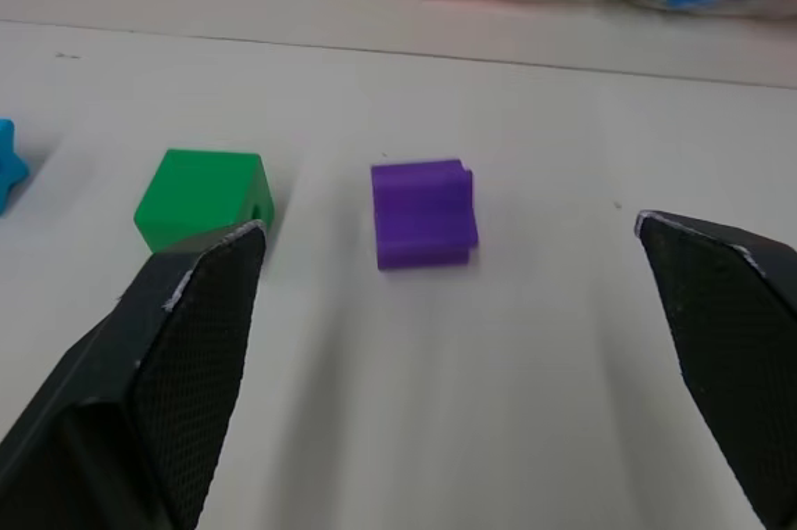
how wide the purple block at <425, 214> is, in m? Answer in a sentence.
Edge to edge, the purple block at <425, 214> spans 0.030 metres.
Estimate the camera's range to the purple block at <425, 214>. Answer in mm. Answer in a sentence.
Looking through the camera, the purple block at <425, 214> is about 164 millimetres away.
